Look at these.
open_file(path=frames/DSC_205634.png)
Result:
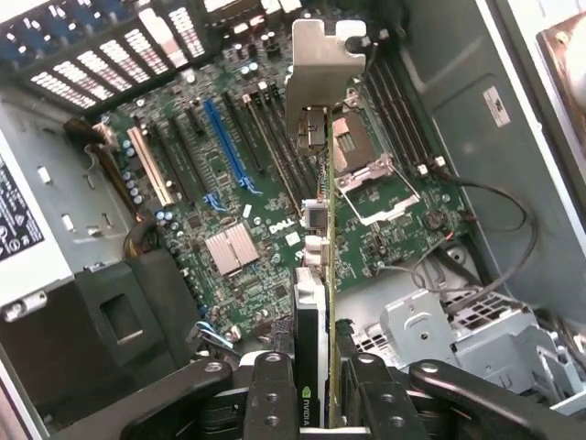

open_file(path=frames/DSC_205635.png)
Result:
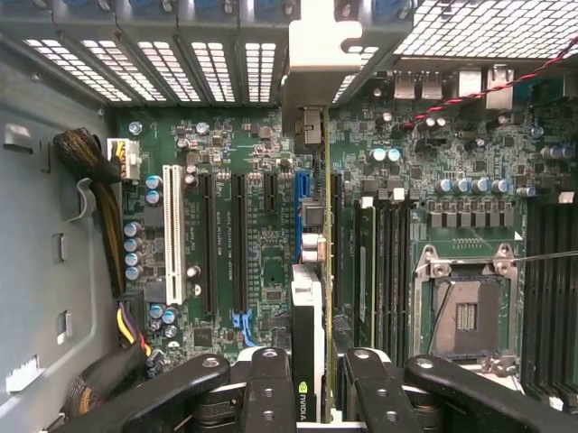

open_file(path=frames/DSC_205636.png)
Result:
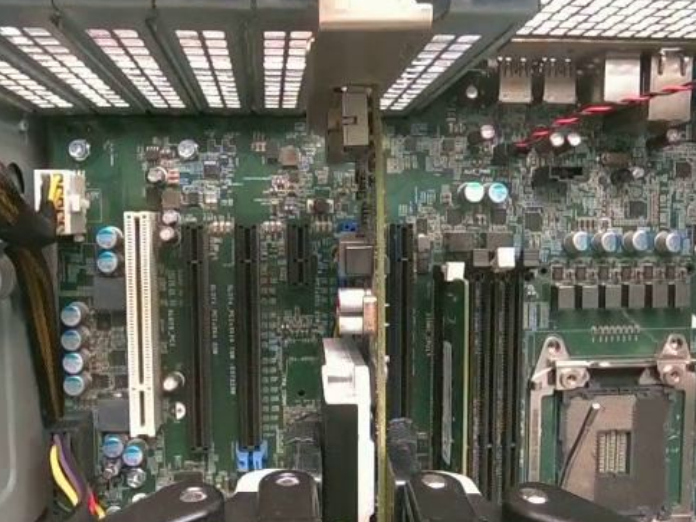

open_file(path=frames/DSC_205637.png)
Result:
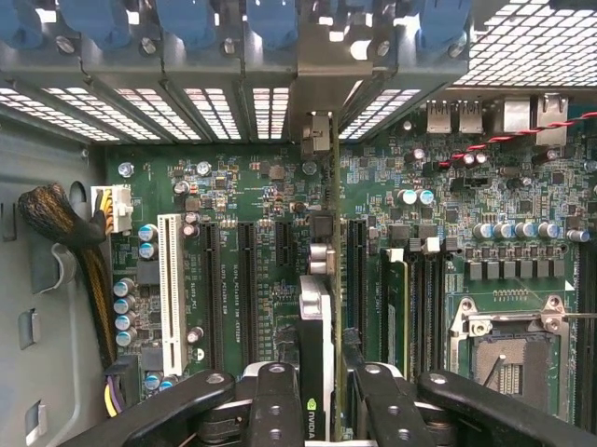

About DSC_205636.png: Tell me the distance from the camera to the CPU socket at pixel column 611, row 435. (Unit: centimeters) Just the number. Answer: 24.8
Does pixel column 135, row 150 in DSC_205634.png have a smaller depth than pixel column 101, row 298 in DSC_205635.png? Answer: No
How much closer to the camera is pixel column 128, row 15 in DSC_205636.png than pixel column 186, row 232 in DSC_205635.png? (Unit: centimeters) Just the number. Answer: 11.1
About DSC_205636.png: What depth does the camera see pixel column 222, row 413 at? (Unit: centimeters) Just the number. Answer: 22.6
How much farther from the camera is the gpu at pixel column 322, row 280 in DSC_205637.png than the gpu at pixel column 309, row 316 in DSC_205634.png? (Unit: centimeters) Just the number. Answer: 3.8
